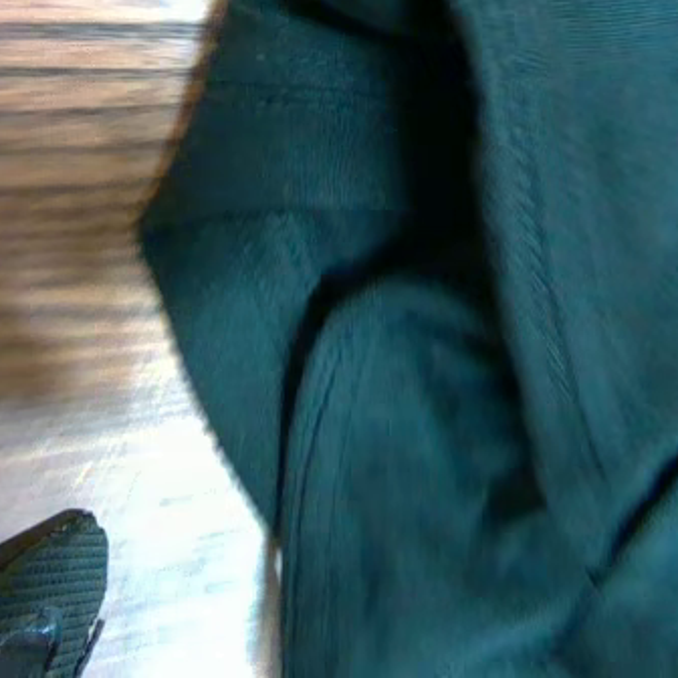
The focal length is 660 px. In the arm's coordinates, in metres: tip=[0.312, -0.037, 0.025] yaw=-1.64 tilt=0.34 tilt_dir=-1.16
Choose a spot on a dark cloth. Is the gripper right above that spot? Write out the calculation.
Dark cloth: pixel (604, 220)
Where the gripper would land: (358, 432)
Error right in the image ≈ 0.046 m
Error up in the image ≈ 0.041 m
Image right, in the arm's axes = (cos(yaw), sin(yaw)) = (cos(-1.64), sin(-1.64)) = (-0.069, -0.998)
Image up, in the arm's axes = (-sin(yaw), cos(yaw)) = (0.998, -0.069)
Move = error right × image right + error up × image up = 0.046 × (-0.069, -0.998) + 0.041 × (0.998, -0.069) = (0.038, -0.049) m
Target = tip + move = (0.312, -0.037) + (0.038, -0.049) = (0.350, -0.086) m
Length of the move = √(0.038² + (-0.049)²) = 0.062 m
Lined up (within 0.02 m)? 0.062 ≥ 0.02, so no
